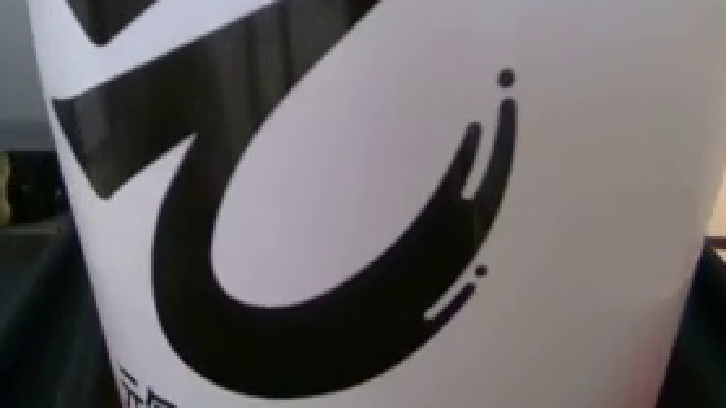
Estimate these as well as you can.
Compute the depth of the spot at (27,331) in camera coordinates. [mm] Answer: 91 millimetres
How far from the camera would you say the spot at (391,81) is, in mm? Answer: 62 millimetres
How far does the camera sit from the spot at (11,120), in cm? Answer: 39.6 centimetres
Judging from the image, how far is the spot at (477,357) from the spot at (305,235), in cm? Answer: 1.8 centimetres
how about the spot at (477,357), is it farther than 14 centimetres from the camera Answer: no
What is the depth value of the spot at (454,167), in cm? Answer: 6.5 centimetres
